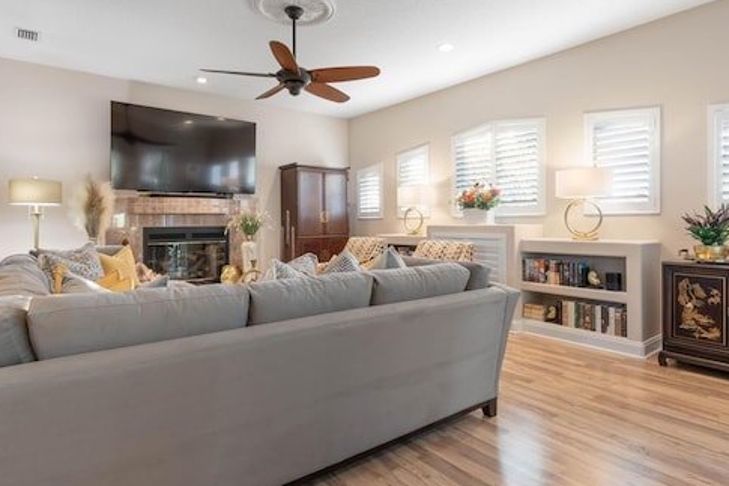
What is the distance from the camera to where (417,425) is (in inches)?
89.7

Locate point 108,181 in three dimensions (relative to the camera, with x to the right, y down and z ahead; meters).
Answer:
(-3.06, -0.75, 5.28)

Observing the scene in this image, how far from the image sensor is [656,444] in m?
2.28

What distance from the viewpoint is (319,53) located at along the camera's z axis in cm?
431

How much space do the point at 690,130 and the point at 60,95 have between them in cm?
635

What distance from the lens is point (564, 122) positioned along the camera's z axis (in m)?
4.43

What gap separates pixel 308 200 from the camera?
6.43 metres

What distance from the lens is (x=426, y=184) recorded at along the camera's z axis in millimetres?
6034

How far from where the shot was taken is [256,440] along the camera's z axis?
1.74 metres

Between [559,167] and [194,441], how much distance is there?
165 inches

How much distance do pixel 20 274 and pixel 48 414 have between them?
44.0 inches

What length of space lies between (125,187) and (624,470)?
17.7 feet

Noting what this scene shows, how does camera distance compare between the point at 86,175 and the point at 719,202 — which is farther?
the point at 86,175

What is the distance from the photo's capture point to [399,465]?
2.13 meters

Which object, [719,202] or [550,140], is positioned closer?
[719,202]

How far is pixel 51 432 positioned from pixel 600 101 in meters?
4.69

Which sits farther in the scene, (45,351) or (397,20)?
(397,20)

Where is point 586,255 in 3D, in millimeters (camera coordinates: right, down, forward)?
(2064, 106, 4023)

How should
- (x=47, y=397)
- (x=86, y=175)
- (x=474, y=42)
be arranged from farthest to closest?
1. (x=86, y=175)
2. (x=474, y=42)
3. (x=47, y=397)

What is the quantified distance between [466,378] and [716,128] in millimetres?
3023

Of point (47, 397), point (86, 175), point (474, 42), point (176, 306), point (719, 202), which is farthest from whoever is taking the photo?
point (86, 175)

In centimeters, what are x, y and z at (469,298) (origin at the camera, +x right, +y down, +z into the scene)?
(57, 30, 239)

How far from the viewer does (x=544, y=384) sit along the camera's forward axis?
3.11 m
